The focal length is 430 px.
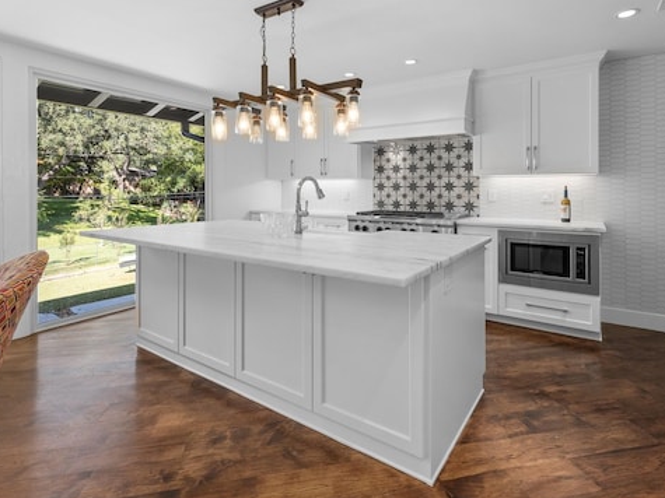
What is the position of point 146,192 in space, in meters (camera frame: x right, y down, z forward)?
(-1.96, -0.61, 4.59)

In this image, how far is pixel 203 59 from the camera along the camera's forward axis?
3.73m

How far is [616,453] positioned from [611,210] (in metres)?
2.57

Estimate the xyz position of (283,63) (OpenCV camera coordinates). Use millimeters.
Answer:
(-435, -1668, 3788)

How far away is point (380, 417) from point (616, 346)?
2431 millimetres

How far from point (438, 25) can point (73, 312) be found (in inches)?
158

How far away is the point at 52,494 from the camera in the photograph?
5.86 feet

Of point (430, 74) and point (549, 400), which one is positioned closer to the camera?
point (549, 400)

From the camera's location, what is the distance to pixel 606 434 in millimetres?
2096

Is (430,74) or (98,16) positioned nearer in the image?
(98,16)

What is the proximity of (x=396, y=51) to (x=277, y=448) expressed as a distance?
3015 millimetres

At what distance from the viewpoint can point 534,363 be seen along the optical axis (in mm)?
2986

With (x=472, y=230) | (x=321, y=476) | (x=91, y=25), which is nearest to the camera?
(x=321, y=476)

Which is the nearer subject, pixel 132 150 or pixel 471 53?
pixel 471 53

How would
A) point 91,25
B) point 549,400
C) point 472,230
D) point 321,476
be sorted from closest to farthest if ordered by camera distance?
point 321,476 → point 549,400 → point 91,25 → point 472,230

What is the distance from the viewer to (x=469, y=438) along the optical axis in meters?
2.10

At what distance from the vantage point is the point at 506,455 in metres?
1.96

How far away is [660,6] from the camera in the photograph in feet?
8.27

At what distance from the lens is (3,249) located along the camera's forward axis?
137 inches

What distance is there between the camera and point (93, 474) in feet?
6.22

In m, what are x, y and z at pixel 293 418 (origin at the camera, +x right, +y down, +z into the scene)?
(-0.20, 0.89, 2.30)

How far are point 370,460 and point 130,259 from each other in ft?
11.9

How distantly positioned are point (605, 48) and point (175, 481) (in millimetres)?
4151
